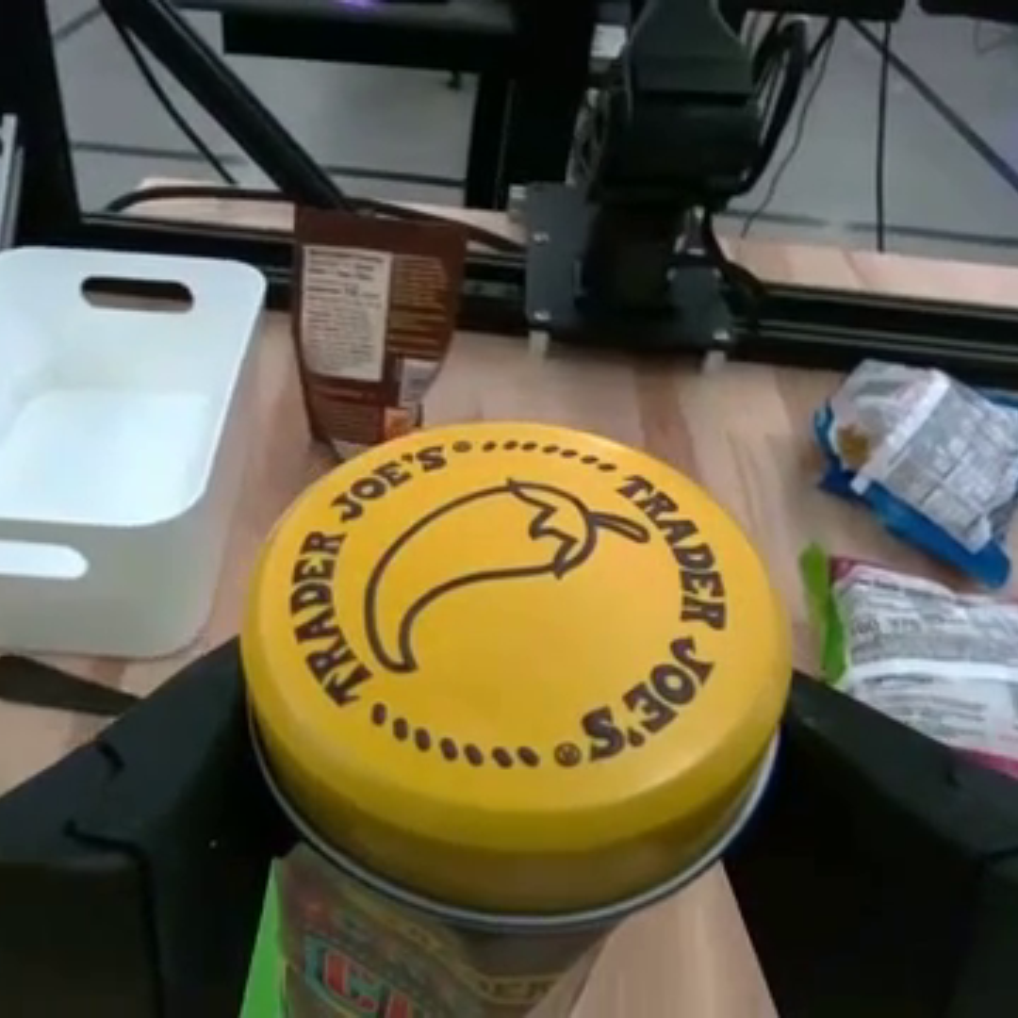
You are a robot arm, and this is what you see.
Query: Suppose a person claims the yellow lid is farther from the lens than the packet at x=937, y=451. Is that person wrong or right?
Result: wrong
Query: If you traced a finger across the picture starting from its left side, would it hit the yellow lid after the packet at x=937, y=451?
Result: no
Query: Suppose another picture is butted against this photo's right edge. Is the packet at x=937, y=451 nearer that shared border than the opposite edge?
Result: yes
